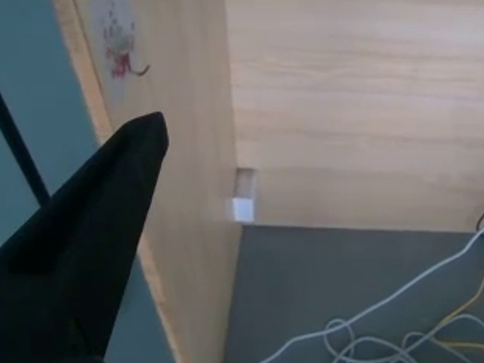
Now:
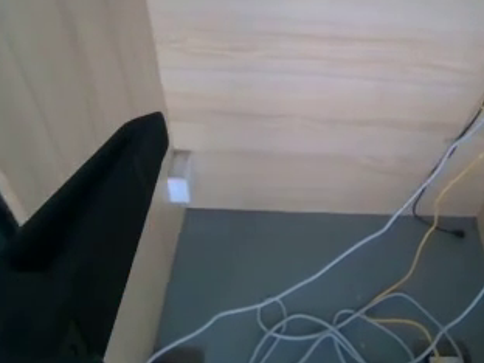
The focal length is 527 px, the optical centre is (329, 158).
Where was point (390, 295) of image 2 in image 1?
[458, 317]
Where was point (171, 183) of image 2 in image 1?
[236, 202]
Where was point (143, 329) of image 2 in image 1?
[216, 356]
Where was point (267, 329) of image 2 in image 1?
[336, 353]
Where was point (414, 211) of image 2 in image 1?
[479, 229]
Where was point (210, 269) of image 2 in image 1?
[273, 289]
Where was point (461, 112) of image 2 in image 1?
out of view
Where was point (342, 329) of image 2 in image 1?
[411, 353]
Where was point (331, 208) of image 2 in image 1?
[391, 225]
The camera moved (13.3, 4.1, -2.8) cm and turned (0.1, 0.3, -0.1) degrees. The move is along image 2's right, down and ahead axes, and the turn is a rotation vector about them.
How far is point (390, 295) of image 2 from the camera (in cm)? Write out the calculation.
Same point in image 1: (458, 317)
Lens distortion: small
Without the rotation = (458, 317) rotated by (-0.1, -0.3, 0.1) degrees = (455, 318)
Shift in x = 455 − 390 = 65 px
Pixels from centre = 455 − 329 = 126 px
Depth = (focal length × move right − pixels from centre × move ahead) ÷ shift = (527 × 13.3 − 126 × (-2.8)) ÷ 65 = (7009.1 − (-352.8)) ÷ 65 = 7361.9 ÷ 65 = 113.3 cm
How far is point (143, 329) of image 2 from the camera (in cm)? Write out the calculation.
Same point in image 1: (216, 356)
Lens distortion: small
Without the rotation = (216, 356) rotated by (-0.1, -0.3, 0.1) degrees = (213, 357)
Shift in x = 213 − 143 = 70 px
Pixels from centre = 213 − 329 = -116 px
Depth = (focal length × move right − pixels from centre × move ahead) ÷ shift = (527 × 13.3 − (-116) × (-2.8)) ÷ 70 = (7009.1 − 324.8) ÷ 70 = 6684.3 ÷ 70 = 95.5 cm
